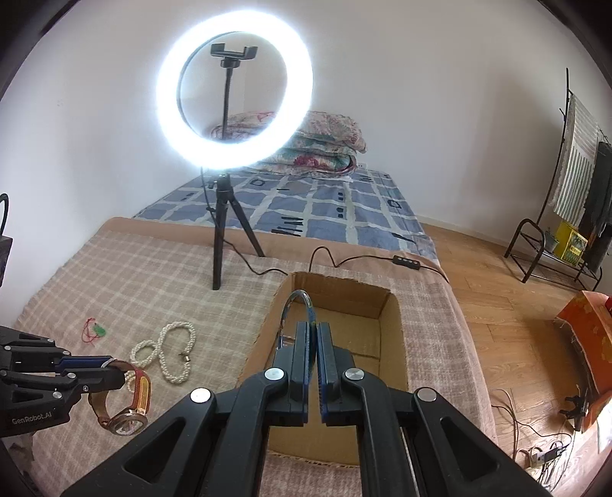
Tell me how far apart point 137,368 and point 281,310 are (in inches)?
9.32

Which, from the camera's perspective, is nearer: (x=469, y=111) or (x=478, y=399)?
(x=478, y=399)

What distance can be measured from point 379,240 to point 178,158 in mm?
882

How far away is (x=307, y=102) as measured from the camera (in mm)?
256

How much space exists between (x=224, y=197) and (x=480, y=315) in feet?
3.635

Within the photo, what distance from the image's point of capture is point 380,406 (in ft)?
0.198

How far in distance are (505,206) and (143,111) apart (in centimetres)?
228.3

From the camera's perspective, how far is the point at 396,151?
4.379ft

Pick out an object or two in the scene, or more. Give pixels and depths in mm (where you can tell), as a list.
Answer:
- watch (128, 415)
- wooden floor (505, 306): 912 mm
- thin dark bangle (302, 302)
- orange box (589, 329)
- black tripod (219, 225): 387 mm
- clothes rack (559, 151)

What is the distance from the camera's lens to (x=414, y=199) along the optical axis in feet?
4.936

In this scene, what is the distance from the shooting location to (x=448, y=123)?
113.0 cm

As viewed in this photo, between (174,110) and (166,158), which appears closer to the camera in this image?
(174,110)

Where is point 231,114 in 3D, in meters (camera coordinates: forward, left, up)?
(1.163, 0.465, 0.922)

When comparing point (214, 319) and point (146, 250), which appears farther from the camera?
point (146, 250)

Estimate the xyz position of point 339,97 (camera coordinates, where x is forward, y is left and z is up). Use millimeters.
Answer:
(1190, -194, 1056)

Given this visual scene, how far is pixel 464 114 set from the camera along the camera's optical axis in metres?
1.053

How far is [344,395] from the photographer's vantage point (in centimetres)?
7.1

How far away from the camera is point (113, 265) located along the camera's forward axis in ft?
1.334
